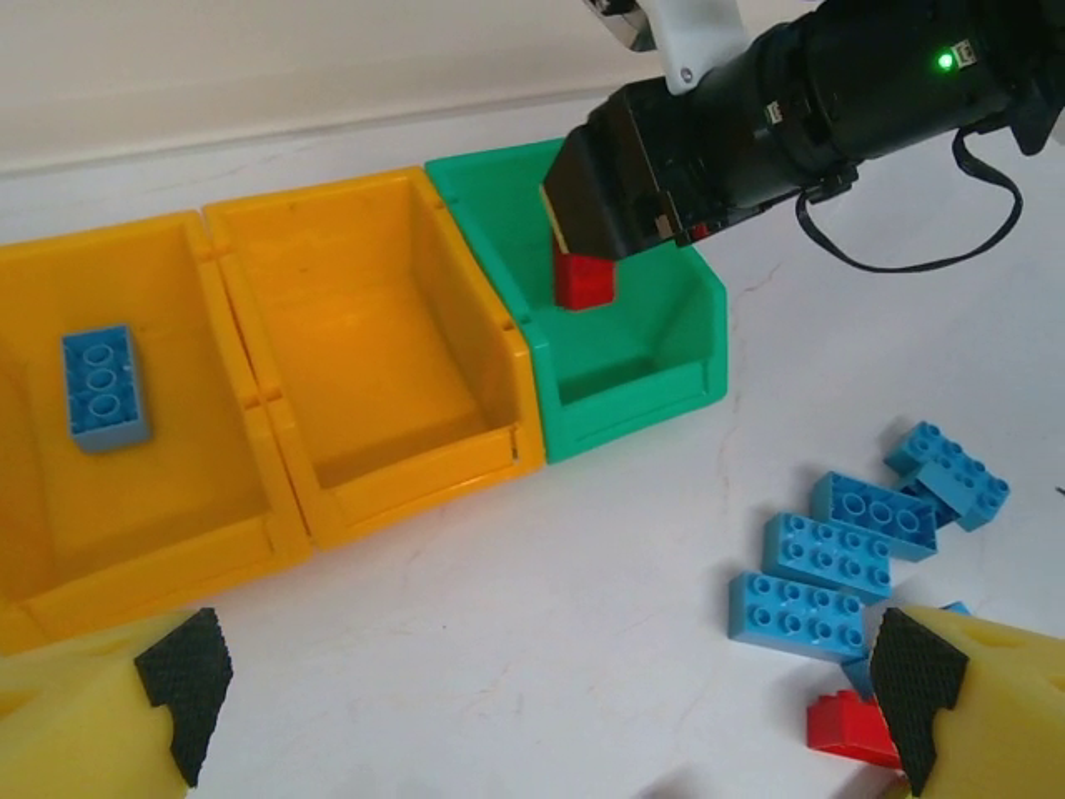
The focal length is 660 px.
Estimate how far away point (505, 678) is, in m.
0.309
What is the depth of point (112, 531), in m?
0.311
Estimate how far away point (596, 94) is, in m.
0.575
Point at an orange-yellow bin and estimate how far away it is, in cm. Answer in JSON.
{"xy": [393, 367], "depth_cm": 38.6}
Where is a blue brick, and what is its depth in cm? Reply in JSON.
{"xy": [819, 553], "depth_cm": 34.5}
